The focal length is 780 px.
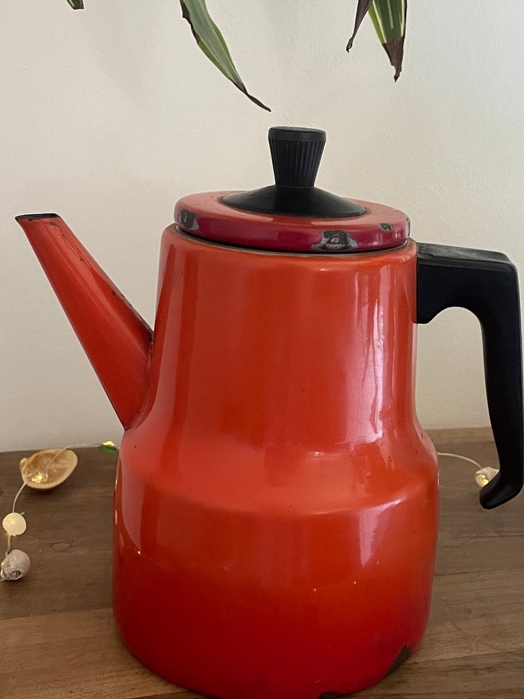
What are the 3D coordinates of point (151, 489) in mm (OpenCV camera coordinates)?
(-52, 67, 373)

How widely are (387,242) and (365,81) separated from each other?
30 cm

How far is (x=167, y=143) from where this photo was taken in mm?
608

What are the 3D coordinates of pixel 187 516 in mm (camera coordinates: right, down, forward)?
(-34, 78, 362)

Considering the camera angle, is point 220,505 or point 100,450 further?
point 100,450

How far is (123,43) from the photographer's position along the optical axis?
1.90 feet

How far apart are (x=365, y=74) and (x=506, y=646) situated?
43 cm

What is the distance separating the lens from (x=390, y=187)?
652 mm

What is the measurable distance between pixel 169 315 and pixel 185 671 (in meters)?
0.17

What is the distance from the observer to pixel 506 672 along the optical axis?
0.40 meters

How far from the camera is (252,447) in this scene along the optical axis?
0.36 metres

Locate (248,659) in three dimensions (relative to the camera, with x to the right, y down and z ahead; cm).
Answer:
(-1, 15, 37)

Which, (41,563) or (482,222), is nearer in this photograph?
(41,563)

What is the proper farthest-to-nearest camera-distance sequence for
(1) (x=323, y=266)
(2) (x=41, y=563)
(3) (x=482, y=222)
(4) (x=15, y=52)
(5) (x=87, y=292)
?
1. (3) (x=482, y=222)
2. (4) (x=15, y=52)
3. (2) (x=41, y=563)
4. (5) (x=87, y=292)
5. (1) (x=323, y=266)

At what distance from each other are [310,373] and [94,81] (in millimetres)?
340

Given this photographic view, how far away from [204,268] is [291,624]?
17cm

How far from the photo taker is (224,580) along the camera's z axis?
1.18ft

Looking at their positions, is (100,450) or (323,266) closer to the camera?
(323,266)

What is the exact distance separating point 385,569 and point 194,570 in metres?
0.09

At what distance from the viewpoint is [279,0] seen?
1.95ft

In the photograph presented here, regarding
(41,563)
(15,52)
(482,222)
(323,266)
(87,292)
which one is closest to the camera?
(323,266)

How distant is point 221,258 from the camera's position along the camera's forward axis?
0.36 meters

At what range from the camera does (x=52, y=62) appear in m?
0.58
